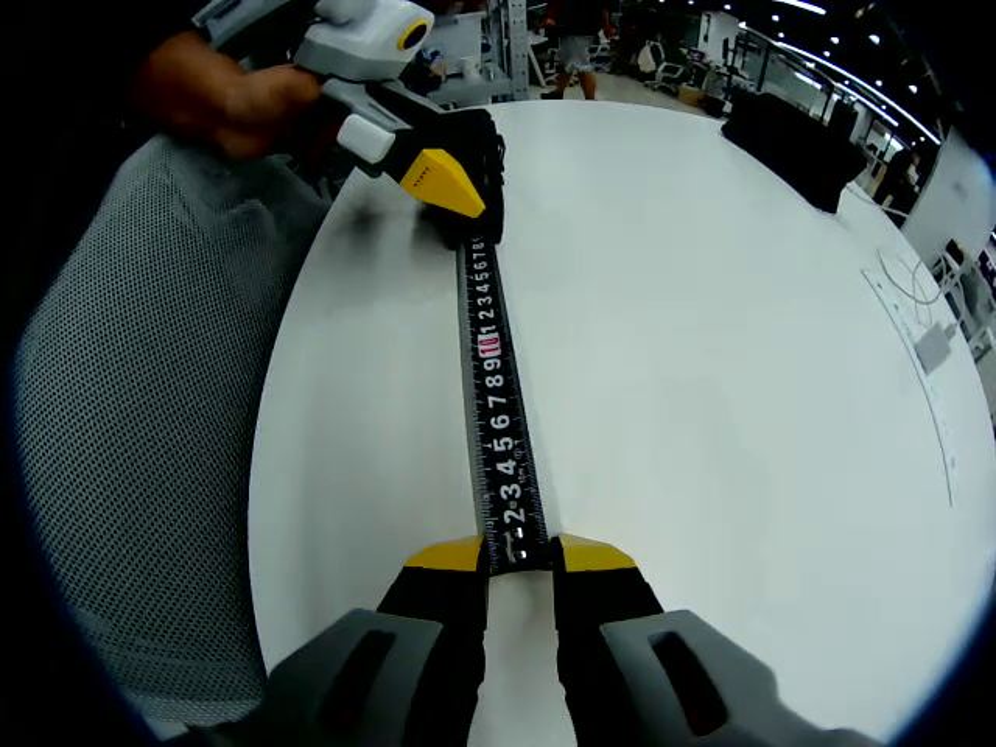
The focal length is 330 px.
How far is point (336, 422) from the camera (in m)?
0.16
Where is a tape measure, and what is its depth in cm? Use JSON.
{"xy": [506, 489], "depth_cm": 12.2}
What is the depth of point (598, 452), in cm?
14.1
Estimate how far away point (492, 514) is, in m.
0.12
